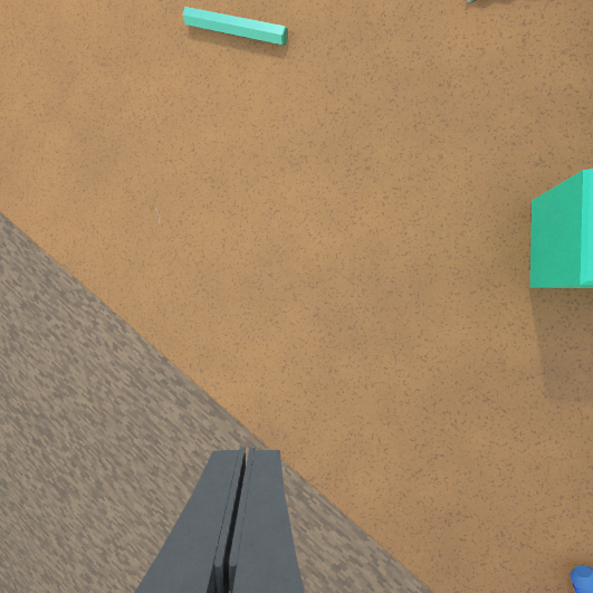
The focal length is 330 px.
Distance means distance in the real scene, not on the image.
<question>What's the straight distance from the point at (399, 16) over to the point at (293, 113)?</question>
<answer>0.074 m</answer>
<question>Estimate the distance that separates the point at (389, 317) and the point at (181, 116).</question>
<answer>0.177 m</answer>
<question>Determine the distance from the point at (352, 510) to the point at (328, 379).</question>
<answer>0.075 m</answer>
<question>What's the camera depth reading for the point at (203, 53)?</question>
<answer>0.206 m</answer>
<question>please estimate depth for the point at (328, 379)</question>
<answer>0.189 m</answer>
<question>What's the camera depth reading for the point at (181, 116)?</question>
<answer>0.209 m</answer>
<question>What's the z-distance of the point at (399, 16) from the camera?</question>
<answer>0.181 m</answer>
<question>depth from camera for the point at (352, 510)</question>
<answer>0.185 m</answer>
